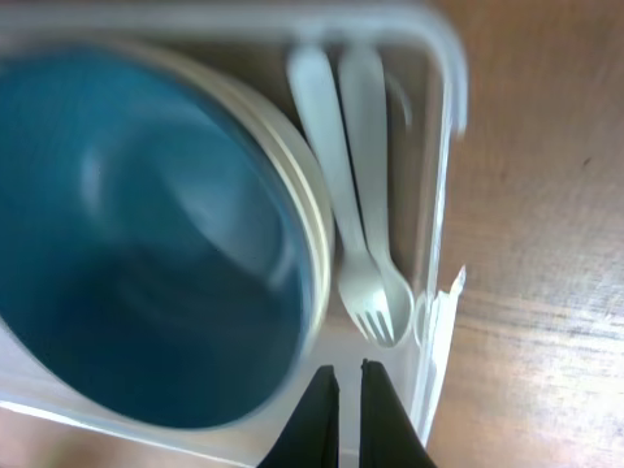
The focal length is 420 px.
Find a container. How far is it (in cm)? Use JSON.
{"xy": [239, 37], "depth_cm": 21.0}
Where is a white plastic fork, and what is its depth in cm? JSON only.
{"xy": [360, 285], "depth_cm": 22.8}
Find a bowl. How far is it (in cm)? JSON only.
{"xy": [135, 241], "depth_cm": 23.6}
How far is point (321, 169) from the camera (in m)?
0.210
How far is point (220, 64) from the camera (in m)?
0.218
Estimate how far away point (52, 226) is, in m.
0.211
